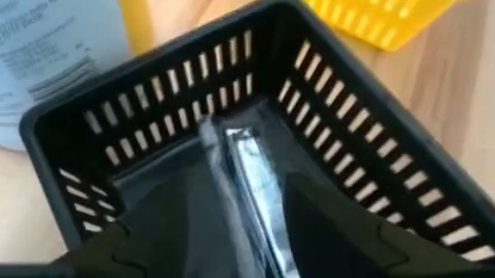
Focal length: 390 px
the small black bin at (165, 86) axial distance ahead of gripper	51 millimeters
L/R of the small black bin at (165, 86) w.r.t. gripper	left
